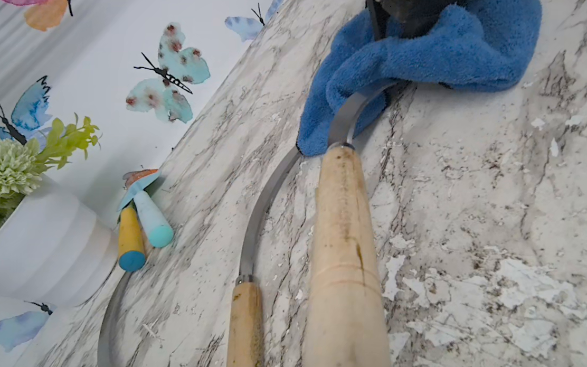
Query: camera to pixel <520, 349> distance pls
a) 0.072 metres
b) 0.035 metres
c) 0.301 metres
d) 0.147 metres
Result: d) 0.147 metres
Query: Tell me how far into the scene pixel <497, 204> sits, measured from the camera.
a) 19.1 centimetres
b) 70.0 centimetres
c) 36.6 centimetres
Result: a) 19.1 centimetres
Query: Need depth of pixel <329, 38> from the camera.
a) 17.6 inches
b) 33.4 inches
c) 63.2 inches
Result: a) 17.6 inches
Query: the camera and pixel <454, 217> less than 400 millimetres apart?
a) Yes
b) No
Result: a) Yes
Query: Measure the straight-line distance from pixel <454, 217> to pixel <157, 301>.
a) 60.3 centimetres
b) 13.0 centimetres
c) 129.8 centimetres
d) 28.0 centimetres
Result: d) 28.0 centimetres
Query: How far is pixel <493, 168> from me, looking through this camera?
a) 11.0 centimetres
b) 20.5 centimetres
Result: b) 20.5 centimetres
